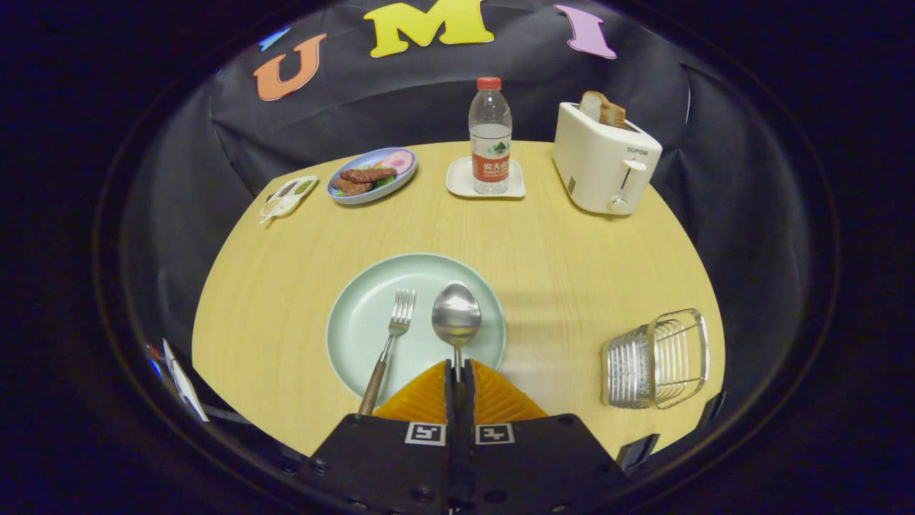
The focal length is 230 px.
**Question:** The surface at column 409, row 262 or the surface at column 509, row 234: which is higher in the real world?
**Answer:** surface at column 409, row 262

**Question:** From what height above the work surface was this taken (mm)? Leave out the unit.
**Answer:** 256

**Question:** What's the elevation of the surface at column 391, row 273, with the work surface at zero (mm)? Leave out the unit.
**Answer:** 17

